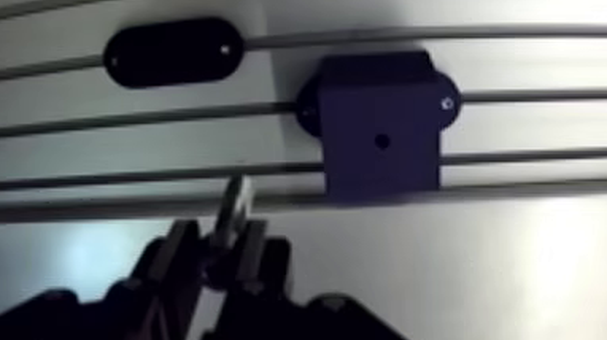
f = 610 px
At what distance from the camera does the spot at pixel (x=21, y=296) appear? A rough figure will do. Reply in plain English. Looking through the camera, the spot at pixel (x=21, y=296) is about 0.54 m away.
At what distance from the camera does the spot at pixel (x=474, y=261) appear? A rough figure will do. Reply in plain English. Looking through the camera, the spot at pixel (x=474, y=261) is about 0.49 m away.
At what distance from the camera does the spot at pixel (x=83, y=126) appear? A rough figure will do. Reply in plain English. Looking through the camera, the spot at pixel (x=83, y=126) is about 0.47 m away.
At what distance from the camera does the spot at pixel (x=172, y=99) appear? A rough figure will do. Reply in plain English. Looking through the camera, the spot at pixel (x=172, y=99) is about 0.45 m away.
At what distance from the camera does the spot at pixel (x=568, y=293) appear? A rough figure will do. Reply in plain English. Looking through the camera, the spot at pixel (x=568, y=293) is about 0.49 m away.
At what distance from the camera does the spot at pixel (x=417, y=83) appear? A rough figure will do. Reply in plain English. Looking through the camera, the spot at pixel (x=417, y=83) is about 0.36 m away.
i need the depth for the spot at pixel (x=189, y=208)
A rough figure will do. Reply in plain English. The camera is separated from the spot at pixel (x=189, y=208) by 0.48 m.
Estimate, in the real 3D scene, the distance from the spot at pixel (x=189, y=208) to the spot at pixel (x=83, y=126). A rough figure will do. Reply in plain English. The vector from the spot at pixel (x=189, y=208) to the spot at pixel (x=83, y=126) has a length of 0.11 m.
